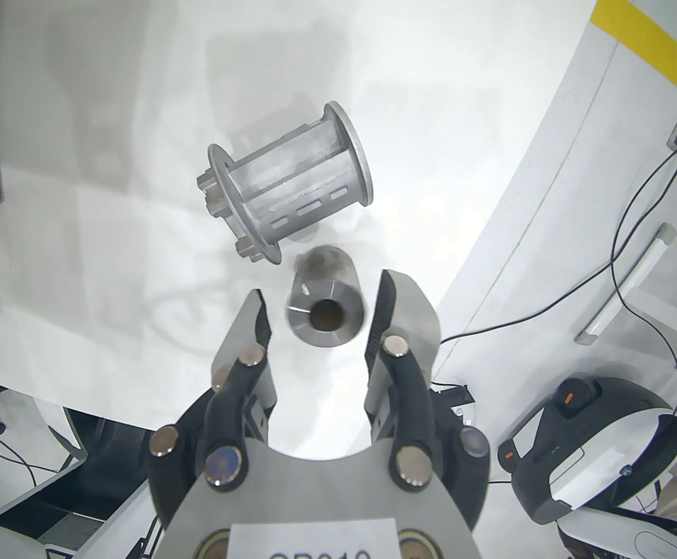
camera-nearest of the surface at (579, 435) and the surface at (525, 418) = surface at (579, 435)
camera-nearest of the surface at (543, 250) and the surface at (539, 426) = surface at (543, 250)
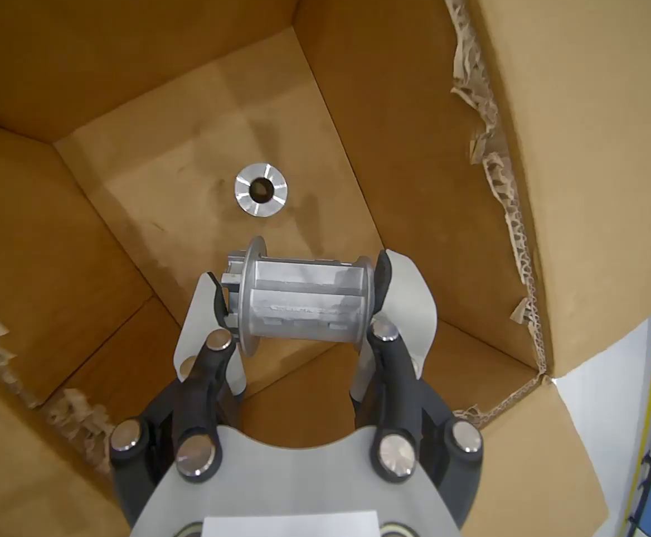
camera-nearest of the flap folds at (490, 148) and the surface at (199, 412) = surface at (199, 412)
